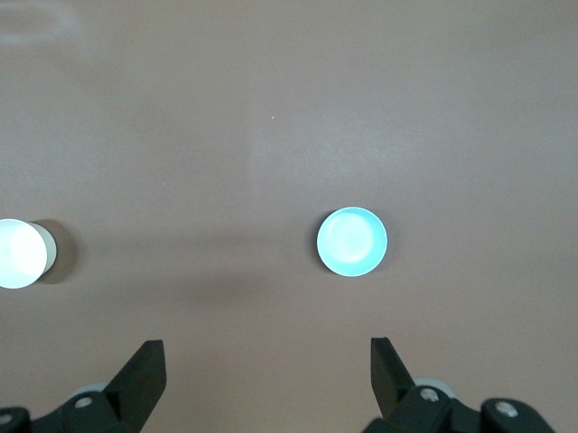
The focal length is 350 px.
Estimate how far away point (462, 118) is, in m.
0.620
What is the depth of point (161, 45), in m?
0.607
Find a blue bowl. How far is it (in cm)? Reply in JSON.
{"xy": [352, 242], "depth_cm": 63.7}
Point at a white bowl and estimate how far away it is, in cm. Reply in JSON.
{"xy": [20, 253], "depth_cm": 60.3}
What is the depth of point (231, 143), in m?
0.624
